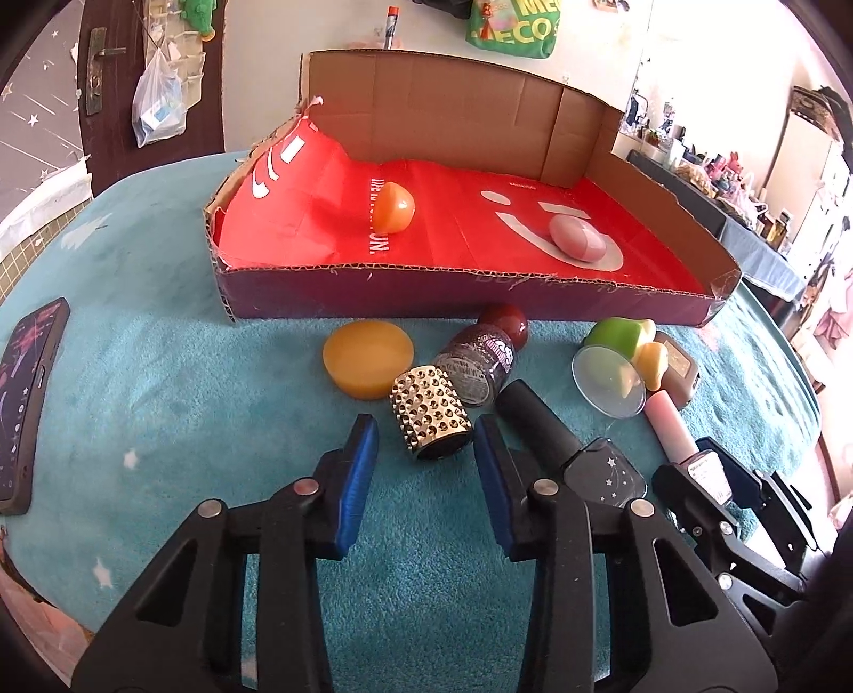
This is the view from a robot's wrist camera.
Input: Grasp planning: width of the gold studded tube at pixel column 433, row 422?
(a) 2 cm
(b) 4 cm
(c) 7 cm
Output: a
Input: Does the brown compact at pixel column 682, row 376 or the cardboard box at pixel column 392, row 104 sit farther from the camera?
(a) the cardboard box
(b) the brown compact
Output: a
Input: real length of the gold studded tube at pixel column 433, row 422?
(a) 6 cm
(b) 2 cm
(c) 1 cm
(d) 3 cm
Output: d
Input: From where the camera stands, is the gold studded tube at pixel column 433, row 422 or the orange half-sphere at pixel column 395, row 203 closer?
(a) the orange half-sphere
(b) the gold studded tube
Output: b
